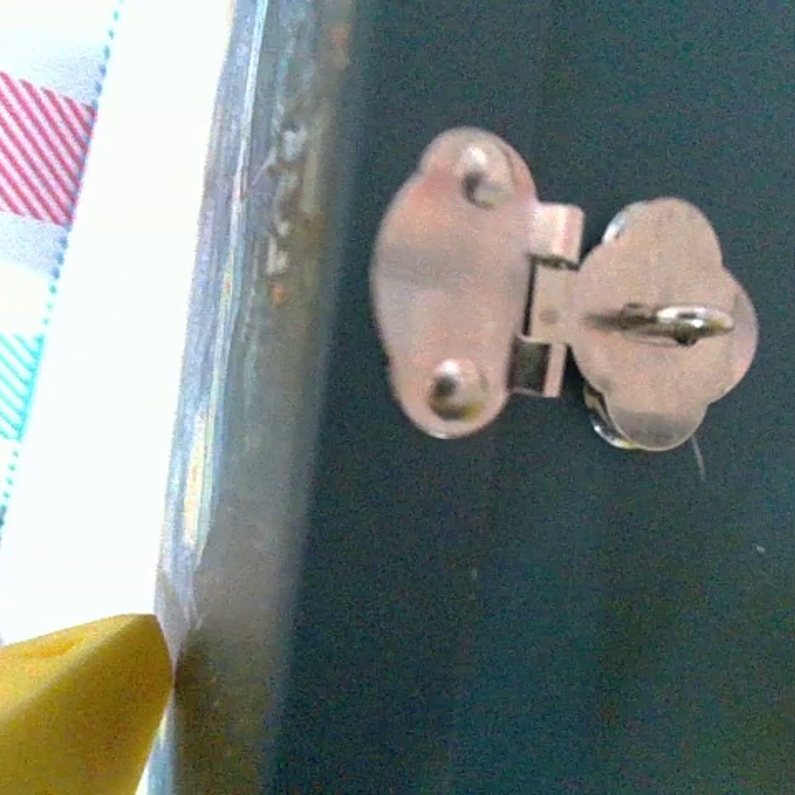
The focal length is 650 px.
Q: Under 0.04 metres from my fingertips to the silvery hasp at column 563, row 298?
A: No
